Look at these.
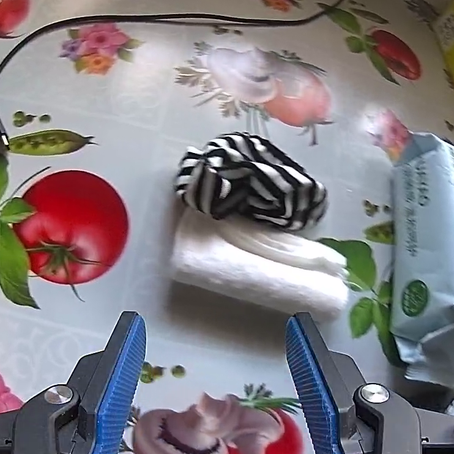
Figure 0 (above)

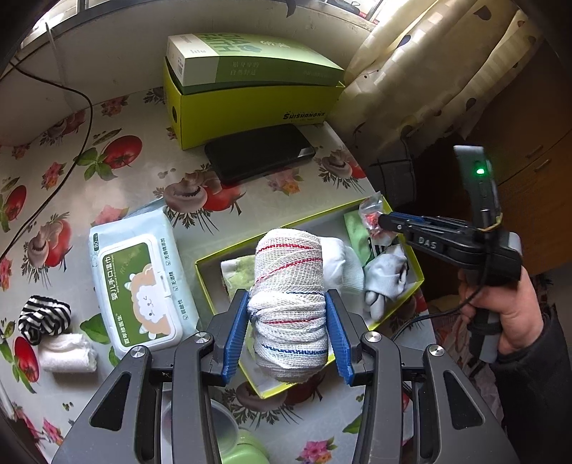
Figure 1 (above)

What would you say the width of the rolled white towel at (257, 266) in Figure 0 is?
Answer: 1.7 inches, roughly.
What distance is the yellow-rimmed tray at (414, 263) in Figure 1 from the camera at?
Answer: 11.6 inches or so.
